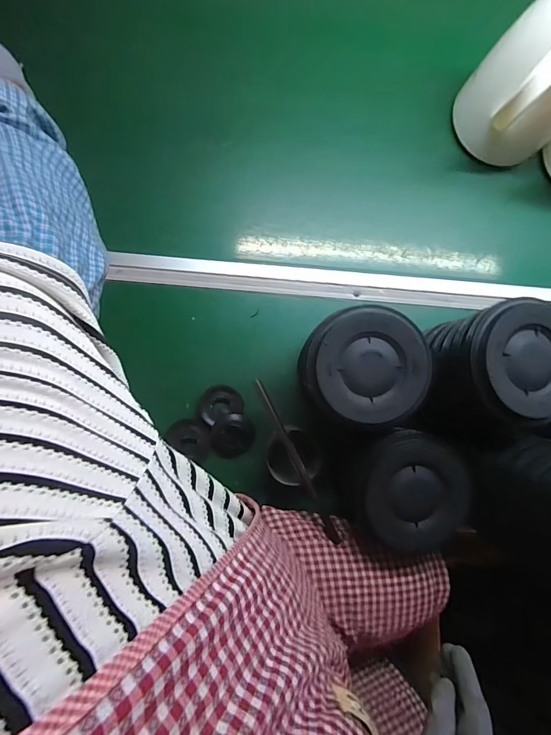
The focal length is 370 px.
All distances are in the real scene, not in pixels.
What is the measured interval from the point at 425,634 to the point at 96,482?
0.593m

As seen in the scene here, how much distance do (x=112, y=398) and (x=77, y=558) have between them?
0.102 meters

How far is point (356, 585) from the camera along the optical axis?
44.9cm

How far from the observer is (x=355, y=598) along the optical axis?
44.5cm

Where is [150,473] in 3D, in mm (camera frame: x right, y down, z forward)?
(-73, 61, 214)

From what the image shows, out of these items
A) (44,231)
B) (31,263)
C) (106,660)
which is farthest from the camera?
(44,231)

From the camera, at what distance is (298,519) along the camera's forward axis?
1.566 ft

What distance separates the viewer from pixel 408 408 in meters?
0.405

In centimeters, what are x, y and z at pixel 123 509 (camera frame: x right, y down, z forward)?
(-7.1, 6.6, 17.1)

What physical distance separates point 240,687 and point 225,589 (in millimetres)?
44

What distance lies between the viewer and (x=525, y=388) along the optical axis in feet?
1.278

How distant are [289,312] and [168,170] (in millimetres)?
372

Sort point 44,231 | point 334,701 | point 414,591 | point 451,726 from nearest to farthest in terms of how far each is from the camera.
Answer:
point 44,231
point 334,701
point 451,726
point 414,591

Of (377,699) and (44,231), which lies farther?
(377,699)

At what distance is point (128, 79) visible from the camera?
626mm

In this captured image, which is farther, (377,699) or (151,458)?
(377,699)

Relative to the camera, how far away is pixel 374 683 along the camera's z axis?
0.520m

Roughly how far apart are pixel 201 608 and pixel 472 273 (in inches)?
21.64

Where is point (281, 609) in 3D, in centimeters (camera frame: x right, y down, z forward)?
(0.4, 16.9, 25.8)

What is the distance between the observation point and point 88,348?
21.9 cm

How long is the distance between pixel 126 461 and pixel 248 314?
0.351 meters

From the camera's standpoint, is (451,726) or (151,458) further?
(451,726)

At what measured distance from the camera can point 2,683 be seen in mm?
99
